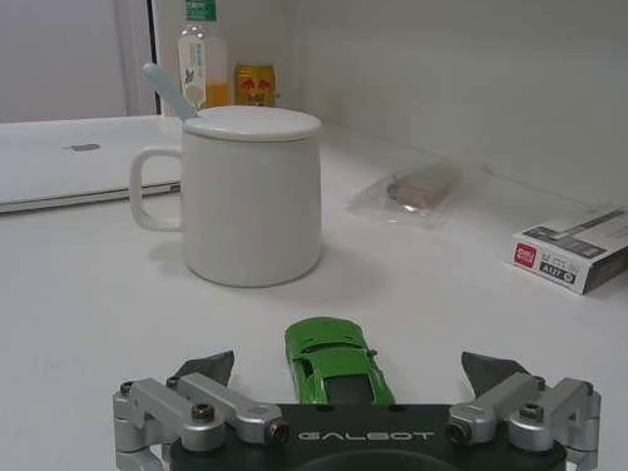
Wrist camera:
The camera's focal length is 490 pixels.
the car at pixel (x=334, y=362) camera range:
0.201 meters
depth at the spot at pixel (x=379, y=153):
0.643 meters
the spot at pixel (x=430, y=380) observed depth:
0.230 meters
Euclidean distance the spot at pixel (x=379, y=153) to the car at pixel (x=334, y=362):
0.476 meters
